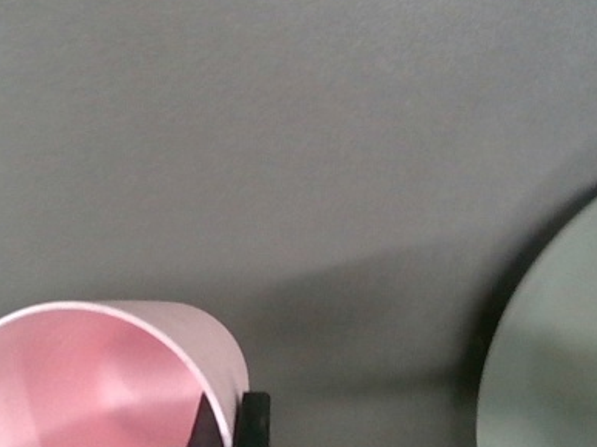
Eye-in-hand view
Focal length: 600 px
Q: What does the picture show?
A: A close-up view of a grey surface with a pink cup and part of a pale, rounded object on it.
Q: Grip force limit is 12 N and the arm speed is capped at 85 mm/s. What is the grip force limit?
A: The grip force limit is 12 N.
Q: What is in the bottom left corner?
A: It is a pink cup with its open end showing.
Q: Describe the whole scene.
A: A plain grey surface fills most of the view, with soft shadows across its lower part. A pink cup is at the lower left, next to dark parts that look like the gripper's fingers. A pale grey-green object with a curved edge is cut off at the right.
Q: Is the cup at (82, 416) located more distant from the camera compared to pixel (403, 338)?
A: no
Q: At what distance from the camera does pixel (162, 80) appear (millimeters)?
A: 262 mm
